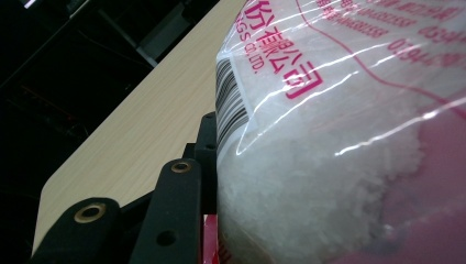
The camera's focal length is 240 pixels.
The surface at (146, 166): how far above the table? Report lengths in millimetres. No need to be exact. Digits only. 0
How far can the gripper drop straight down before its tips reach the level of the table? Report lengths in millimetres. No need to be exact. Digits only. 79
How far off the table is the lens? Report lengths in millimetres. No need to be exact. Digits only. 162
